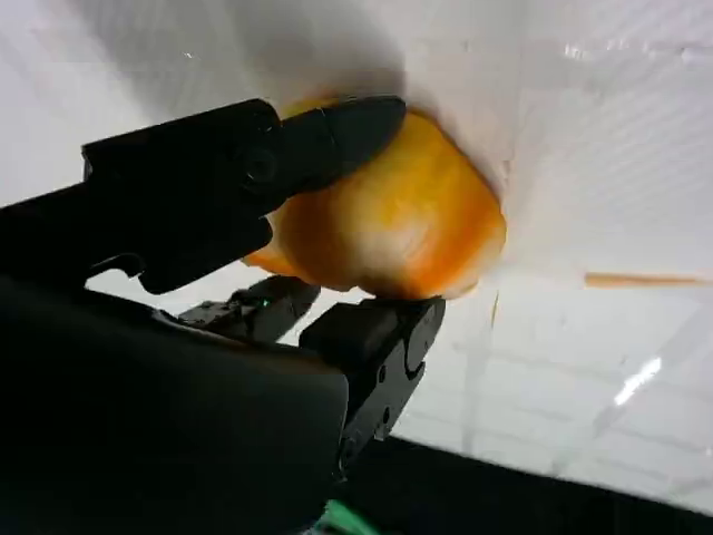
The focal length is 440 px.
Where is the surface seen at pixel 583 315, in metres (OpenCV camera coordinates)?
(0.096, 0.019, 0.184)

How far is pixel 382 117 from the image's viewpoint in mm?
103

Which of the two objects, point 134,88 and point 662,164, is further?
point 134,88

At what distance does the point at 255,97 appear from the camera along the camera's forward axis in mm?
142

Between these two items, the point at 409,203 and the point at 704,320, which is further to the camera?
the point at 704,320

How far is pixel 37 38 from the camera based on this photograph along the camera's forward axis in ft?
0.507

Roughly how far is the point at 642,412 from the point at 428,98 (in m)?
0.227

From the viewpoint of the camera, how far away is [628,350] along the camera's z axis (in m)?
0.195

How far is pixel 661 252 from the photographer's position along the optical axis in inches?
5.56

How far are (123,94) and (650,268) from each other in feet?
0.657

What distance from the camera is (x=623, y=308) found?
171 mm

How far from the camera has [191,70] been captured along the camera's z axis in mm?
143

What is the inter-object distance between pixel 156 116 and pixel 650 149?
0.164m

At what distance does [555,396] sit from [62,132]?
296 millimetres

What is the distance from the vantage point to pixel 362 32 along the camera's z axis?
113 mm

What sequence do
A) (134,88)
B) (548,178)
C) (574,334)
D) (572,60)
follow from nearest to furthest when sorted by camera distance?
1. (572,60)
2. (548,178)
3. (134,88)
4. (574,334)

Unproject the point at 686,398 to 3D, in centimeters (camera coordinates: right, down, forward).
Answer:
(16.4, 6.3, 21.5)

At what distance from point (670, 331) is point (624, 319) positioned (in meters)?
0.018

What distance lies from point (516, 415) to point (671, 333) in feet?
0.520

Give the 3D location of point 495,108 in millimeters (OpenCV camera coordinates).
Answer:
(38, -44, 118)

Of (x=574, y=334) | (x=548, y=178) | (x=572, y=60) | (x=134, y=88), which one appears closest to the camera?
(x=572, y=60)

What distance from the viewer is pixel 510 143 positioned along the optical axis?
0.125 metres

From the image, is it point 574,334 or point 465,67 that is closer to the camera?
point 465,67
